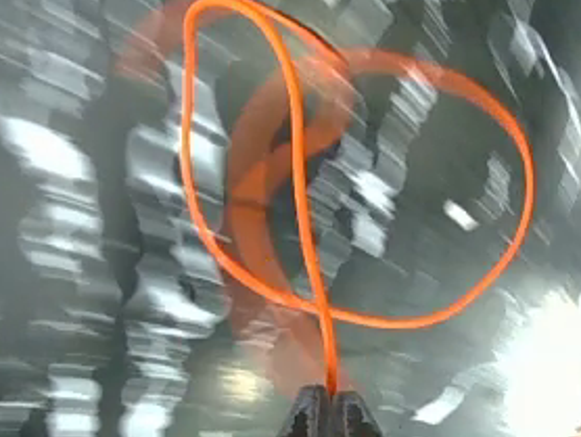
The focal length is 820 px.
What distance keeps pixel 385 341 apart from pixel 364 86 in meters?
0.093

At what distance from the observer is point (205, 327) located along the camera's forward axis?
324mm

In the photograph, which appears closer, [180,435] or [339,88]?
[339,88]

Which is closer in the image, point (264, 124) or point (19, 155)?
point (264, 124)

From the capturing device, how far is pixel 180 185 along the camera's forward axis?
315 millimetres

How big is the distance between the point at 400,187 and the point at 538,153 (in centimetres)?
4.8

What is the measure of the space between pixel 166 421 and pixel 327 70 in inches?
6.21

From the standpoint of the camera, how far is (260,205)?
1.006 ft

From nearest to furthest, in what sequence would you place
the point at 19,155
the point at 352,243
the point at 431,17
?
the point at 431,17 < the point at 352,243 < the point at 19,155

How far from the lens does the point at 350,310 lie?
0.304m

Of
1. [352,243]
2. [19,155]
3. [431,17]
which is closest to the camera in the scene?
[431,17]

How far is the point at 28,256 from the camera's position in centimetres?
34.2

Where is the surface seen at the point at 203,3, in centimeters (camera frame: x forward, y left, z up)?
(29.9, 3.0, 7.5)

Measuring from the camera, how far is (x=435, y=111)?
0.281 metres

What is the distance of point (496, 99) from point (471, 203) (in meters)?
0.036

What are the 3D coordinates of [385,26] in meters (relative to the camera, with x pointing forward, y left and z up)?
(0.281, -0.032, 0.064)

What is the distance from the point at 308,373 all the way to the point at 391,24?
0.433ft

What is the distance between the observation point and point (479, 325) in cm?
28.9

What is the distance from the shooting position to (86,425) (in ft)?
1.151

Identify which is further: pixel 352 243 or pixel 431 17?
pixel 352 243

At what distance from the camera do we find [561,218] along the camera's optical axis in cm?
27.4

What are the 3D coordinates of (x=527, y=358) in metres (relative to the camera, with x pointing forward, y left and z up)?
(0.286, -0.085, -0.050)

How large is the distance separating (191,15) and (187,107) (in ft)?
0.105
